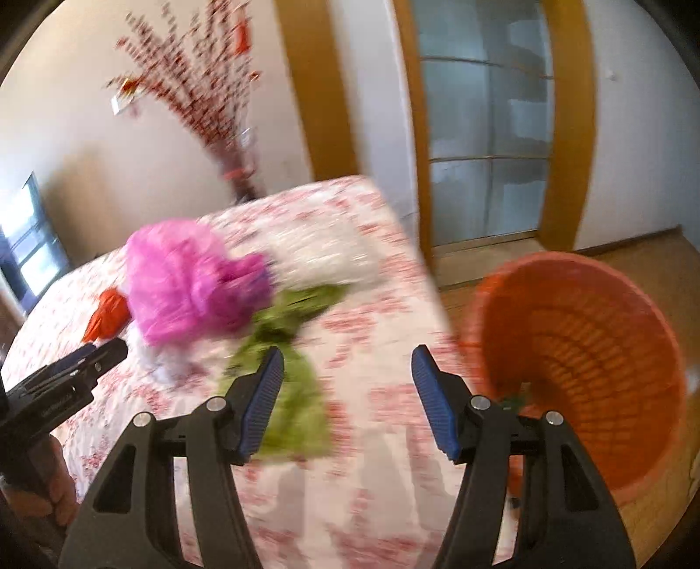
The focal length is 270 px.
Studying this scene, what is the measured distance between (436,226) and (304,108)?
0.97 meters

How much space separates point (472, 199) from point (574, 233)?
0.67 meters

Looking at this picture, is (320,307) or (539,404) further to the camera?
(539,404)

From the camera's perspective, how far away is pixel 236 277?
0.723ft

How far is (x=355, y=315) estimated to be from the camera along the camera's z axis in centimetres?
22.6

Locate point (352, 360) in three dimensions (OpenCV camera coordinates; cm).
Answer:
(0.3, 5.5, 19.2)

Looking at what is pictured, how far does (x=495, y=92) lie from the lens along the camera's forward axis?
0.92 metres

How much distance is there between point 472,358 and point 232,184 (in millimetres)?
609

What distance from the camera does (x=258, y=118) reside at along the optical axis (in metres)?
0.71

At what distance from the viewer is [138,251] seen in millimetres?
200

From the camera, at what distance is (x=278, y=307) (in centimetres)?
21.8

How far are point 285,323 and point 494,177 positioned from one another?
4.795 ft

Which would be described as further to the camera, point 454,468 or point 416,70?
point 416,70

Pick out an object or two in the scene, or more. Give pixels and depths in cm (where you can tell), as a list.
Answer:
- orange-red bag [107, 315]
- pink bag [193, 280]: 19.7 cm
- orange mesh basket [582, 350]
- wooden floor [648, 263]
- green bag [290, 374]

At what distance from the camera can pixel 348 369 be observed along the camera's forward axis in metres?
0.19

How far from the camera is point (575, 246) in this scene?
1.19 m

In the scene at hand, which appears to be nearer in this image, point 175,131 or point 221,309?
point 221,309

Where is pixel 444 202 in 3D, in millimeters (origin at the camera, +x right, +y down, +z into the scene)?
(511, -443, 1320)
